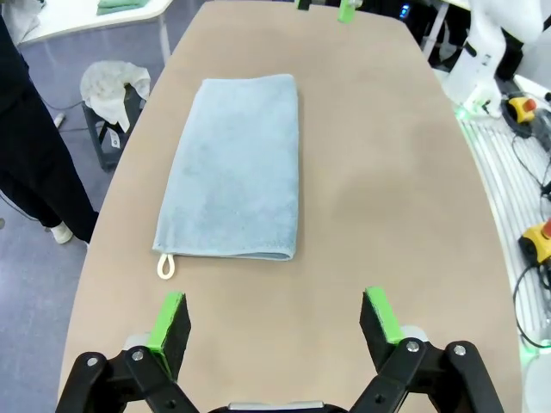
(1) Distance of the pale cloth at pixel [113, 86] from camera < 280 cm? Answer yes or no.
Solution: Yes
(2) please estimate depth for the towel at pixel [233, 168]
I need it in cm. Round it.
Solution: 43
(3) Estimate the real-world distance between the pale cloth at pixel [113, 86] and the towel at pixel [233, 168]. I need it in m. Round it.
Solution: 1.10
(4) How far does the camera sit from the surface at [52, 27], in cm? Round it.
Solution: 74
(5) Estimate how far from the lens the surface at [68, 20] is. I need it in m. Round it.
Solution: 0.76
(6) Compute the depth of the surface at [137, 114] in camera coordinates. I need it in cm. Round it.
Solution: 129
